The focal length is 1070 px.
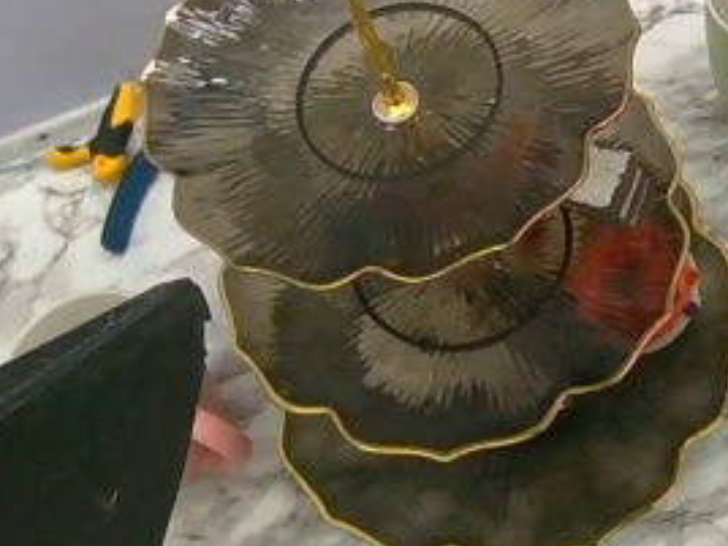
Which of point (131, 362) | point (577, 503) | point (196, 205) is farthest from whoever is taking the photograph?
point (577, 503)

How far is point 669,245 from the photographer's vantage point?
1.659 feet

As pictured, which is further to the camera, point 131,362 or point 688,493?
point 688,493

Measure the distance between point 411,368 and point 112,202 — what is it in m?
0.255

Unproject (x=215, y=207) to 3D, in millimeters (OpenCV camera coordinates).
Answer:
(-47, -22, 366)

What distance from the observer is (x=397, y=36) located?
394 mm

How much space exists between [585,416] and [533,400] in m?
0.040

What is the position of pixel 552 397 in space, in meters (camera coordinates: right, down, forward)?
(0.091, 0.060, 0.510)

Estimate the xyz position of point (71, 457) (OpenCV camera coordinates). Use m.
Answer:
(-0.029, 0.019, 0.119)

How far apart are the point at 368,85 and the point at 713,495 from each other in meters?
0.276

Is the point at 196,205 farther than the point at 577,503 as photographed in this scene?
No

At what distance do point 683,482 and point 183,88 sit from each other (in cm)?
30.8

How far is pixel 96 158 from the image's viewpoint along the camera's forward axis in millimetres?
706

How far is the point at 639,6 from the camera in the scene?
66.1 cm

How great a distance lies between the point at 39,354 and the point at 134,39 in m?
0.630

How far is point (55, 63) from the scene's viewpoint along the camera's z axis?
726mm

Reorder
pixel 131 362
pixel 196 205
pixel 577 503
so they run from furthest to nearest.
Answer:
pixel 577 503, pixel 196 205, pixel 131 362

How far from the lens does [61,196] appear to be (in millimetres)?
718

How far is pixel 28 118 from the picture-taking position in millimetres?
760

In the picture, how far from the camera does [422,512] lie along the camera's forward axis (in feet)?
1.719

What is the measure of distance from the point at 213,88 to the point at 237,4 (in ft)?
0.111

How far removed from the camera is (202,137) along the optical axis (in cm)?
38.1
